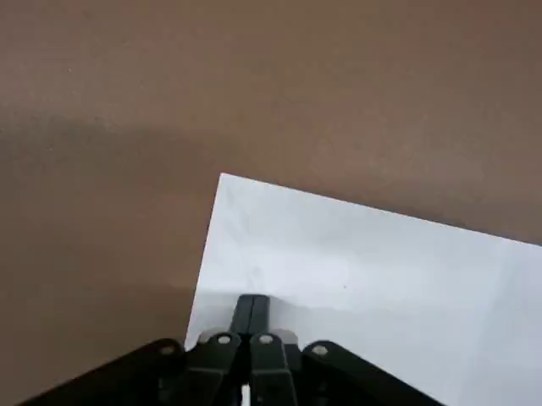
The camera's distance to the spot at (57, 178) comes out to 0.144 m.
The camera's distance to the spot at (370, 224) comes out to 0.155 m.
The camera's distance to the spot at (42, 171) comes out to 0.143 m.
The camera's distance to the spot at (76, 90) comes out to 0.139 m.
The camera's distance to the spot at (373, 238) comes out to 0.156 m.
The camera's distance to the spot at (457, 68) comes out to 0.148 m.
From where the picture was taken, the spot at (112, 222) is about 0.148 m away.
